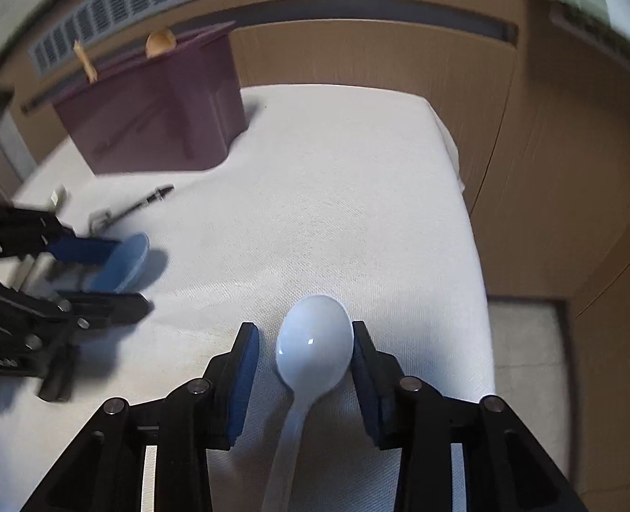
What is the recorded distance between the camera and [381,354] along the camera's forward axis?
0.099 m

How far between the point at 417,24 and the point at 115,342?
38.2cm

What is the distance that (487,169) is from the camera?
0.344 m

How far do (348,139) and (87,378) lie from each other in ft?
0.827

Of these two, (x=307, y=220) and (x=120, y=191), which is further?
(x=120, y=191)

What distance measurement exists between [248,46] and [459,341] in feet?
1.161

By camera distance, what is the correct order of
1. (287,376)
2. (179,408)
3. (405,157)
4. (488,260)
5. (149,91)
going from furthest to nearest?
1. (488,260)
2. (405,157)
3. (149,91)
4. (287,376)
5. (179,408)

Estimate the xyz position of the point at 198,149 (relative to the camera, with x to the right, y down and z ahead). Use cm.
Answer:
(-8.9, -8.2, 19.8)

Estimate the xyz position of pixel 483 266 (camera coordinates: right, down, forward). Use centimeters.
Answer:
(34.0, 2.1, 51.3)

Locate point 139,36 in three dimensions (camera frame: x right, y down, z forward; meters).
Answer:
(-0.227, -0.292, 0.245)

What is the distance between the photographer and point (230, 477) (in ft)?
0.296

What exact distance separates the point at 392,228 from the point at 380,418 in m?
0.115

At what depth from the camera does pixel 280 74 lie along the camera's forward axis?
297 mm

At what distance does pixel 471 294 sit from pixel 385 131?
0.162 m

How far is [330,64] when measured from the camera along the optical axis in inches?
10.93

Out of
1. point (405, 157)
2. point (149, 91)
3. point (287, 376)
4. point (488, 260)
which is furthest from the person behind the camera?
point (488, 260)

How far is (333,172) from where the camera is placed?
0.199m

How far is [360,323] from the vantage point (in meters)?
0.118

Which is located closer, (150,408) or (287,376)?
(150,408)

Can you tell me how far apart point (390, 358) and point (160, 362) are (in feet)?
0.355

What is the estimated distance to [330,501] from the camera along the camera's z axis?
0.083 meters

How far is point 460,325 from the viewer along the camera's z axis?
0.125 metres
